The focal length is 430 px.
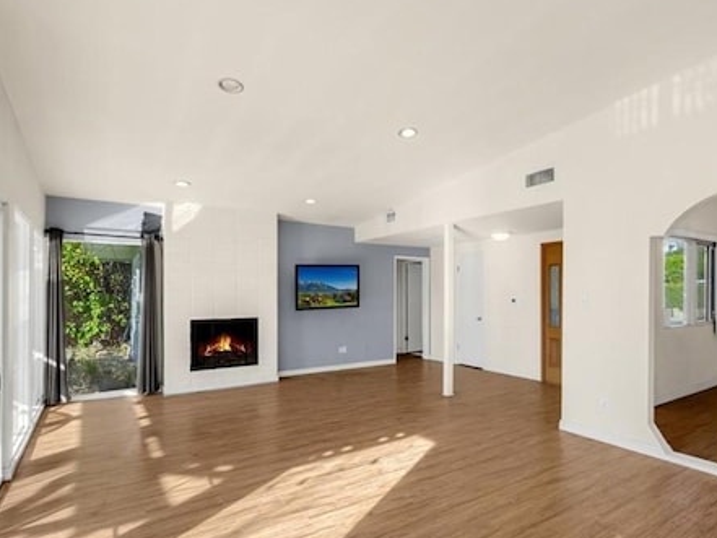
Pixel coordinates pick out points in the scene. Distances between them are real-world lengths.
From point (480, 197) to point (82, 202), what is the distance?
523 centimetres

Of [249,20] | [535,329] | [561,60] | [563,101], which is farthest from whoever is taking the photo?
[535,329]

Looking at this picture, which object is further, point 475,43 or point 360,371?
point 360,371

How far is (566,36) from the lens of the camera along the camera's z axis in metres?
2.79

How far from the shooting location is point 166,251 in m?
6.15

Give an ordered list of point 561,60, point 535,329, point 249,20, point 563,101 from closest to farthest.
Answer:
1. point 249,20
2. point 561,60
3. point 563,101
4. point 535,329

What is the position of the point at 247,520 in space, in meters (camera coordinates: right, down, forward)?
(-0.68, 1.57, 2.59)

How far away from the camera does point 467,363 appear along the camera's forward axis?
25.7 feet

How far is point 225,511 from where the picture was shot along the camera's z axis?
8.93ft

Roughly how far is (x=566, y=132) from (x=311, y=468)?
3.89m

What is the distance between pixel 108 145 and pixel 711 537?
17.6ft

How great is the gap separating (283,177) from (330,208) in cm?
150

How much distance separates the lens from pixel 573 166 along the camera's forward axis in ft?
13.4

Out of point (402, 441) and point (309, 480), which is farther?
point (402, 441)

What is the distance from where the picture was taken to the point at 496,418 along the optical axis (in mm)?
4501

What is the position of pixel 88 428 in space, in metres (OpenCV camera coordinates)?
(-2.79, 1.68, 4.55)

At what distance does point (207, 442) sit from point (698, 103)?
16.6ft

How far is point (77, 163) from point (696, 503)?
602 centimetres

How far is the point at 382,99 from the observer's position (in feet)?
11.5

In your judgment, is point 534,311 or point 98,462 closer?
point 98,462

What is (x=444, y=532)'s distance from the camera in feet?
7.71

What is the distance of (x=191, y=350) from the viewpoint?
615 centimetres

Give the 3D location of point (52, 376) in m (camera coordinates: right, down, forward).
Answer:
(-3.85, 1.39, 5.61)
